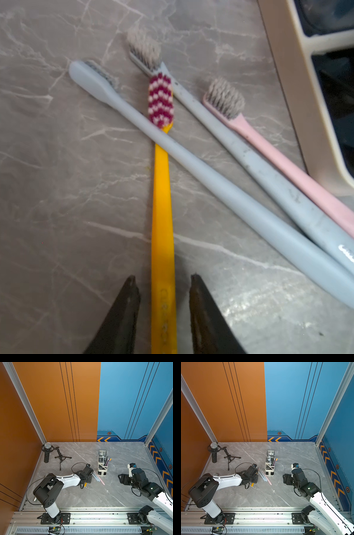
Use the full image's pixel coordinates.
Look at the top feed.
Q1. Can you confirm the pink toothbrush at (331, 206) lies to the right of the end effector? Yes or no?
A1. Yes.

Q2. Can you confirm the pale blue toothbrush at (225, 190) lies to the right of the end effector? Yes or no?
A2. Yes.

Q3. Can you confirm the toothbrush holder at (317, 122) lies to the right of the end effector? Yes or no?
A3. Yes.

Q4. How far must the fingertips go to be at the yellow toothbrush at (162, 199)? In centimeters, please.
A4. 3.8 centimeters.

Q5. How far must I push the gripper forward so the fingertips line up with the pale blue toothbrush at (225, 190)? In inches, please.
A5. 1.0 inches.

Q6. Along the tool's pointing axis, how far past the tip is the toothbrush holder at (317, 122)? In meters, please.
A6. 0.035 meters.

